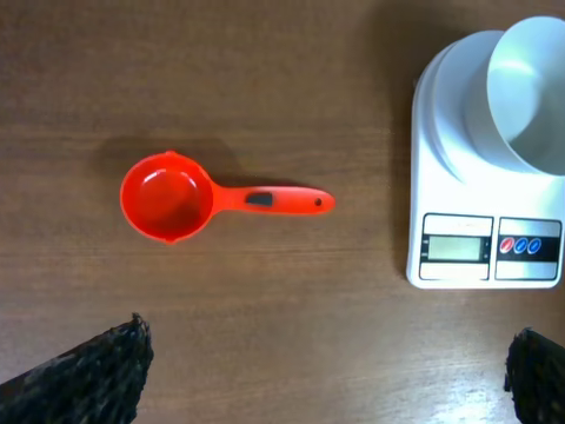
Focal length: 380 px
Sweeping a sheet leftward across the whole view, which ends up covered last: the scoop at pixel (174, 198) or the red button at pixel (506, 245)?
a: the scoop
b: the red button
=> a
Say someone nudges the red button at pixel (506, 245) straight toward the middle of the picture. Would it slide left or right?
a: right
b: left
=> b
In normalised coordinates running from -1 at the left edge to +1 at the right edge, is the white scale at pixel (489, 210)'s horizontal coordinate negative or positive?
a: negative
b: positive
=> b
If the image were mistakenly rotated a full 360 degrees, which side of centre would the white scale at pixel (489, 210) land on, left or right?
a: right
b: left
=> a
